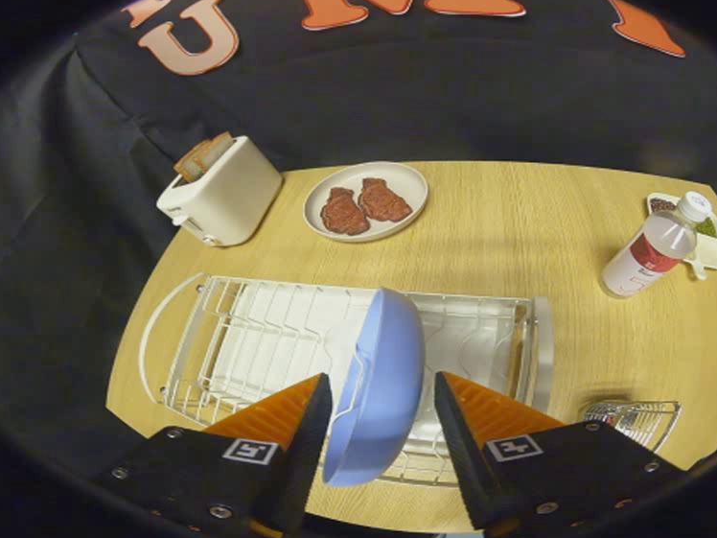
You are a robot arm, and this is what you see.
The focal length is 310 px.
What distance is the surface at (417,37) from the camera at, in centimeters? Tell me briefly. The distance between the lens and the surface at (417,37) is 33.9 centimeters.
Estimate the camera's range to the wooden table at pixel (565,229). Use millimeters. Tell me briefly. The wooden table at pixel (565,229) lies at roughly 350 millimeters from the camera.
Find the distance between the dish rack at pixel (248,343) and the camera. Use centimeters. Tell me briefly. The depth of the dish rack at pixel (248,343) is 40.5 centimeters.
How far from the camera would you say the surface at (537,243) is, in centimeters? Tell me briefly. The range from the camera to the surface at (537,243) is 35.7 centimeters.
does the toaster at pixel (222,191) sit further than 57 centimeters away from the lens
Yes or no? no
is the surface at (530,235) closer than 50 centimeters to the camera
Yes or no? yes
